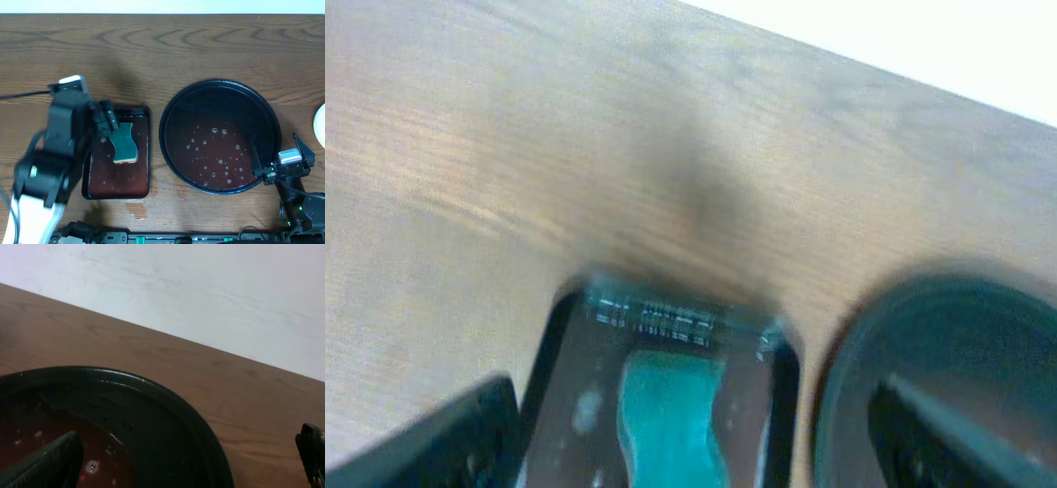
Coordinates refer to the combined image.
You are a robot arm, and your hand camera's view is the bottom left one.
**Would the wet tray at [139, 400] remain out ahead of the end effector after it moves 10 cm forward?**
yep

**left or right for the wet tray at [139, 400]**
Easy: left.

